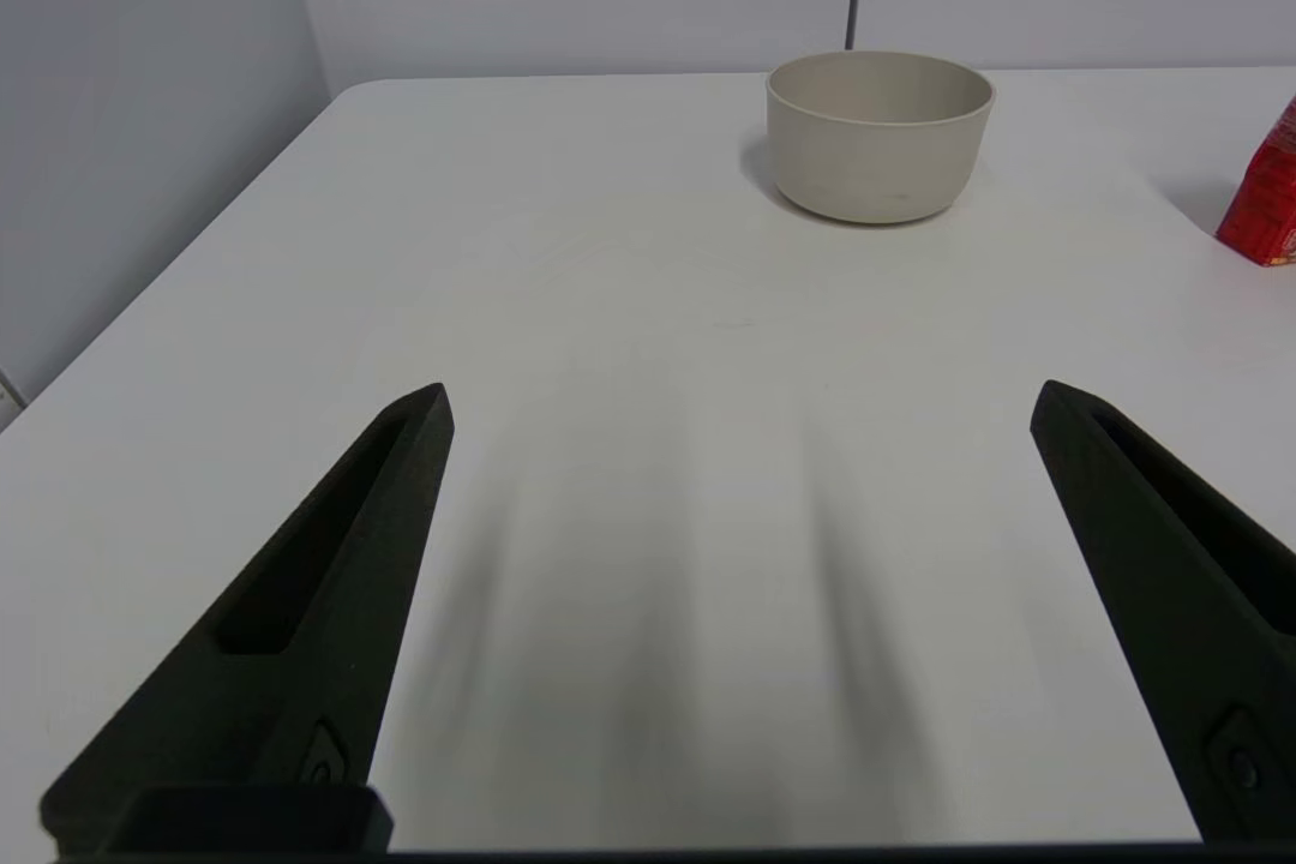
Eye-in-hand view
**How wide does the bowl measure? Tell me briefly.**
Close to 10.5 centimeters.

